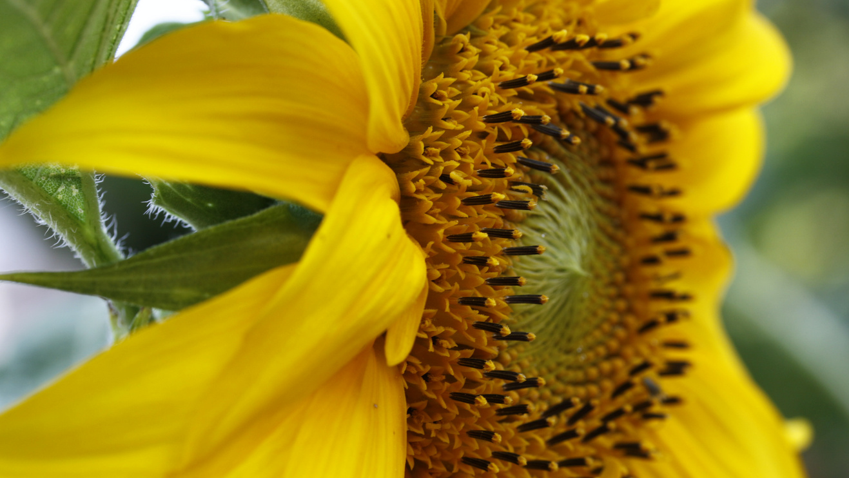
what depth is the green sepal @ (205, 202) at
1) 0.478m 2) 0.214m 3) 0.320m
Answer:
2) 0.214m
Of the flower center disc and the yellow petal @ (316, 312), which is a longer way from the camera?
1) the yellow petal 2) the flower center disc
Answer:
2) the flower center disc
